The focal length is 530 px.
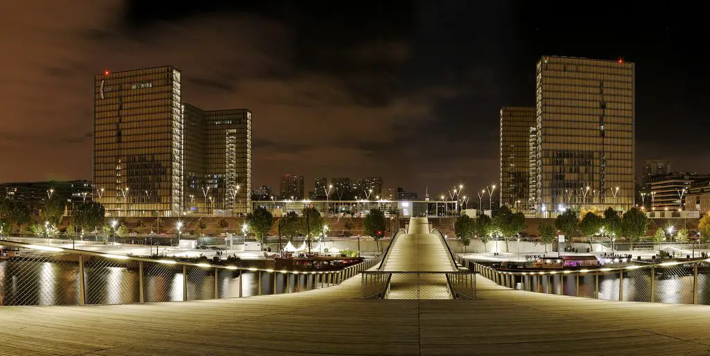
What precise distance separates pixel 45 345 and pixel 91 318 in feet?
6.98

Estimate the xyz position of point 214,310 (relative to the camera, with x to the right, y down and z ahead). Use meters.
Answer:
(-2.70, 2.55, 10.21)

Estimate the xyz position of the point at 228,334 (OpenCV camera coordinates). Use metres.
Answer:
(-1.81, 2.24, 7.60)

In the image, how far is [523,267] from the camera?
180 ft

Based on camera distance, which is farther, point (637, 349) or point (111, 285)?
point (111, 285)

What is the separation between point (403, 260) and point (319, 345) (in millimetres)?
35344

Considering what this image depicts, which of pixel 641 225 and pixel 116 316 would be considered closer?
pixel 116 316

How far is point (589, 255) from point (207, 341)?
61632 mm

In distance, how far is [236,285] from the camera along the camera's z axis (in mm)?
52031

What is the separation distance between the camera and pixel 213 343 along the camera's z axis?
6910mm

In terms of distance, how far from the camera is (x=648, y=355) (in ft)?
20.1

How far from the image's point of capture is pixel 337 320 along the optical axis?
9.06 m

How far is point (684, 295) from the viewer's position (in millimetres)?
47906

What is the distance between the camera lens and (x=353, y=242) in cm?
7969

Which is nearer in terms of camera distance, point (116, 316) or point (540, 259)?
point (116, 316)

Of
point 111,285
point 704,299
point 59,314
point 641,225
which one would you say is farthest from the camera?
point 641,225

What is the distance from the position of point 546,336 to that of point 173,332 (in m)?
5.29

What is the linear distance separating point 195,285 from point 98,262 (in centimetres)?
2582

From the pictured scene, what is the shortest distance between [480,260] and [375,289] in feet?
143

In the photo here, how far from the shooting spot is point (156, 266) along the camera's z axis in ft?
204

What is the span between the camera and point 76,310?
30.3 ft

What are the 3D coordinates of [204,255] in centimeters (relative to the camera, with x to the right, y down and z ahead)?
(-1861, 954, 6550)

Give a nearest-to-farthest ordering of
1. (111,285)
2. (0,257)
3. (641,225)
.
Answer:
(111,285)
(0,257)
(641,225)
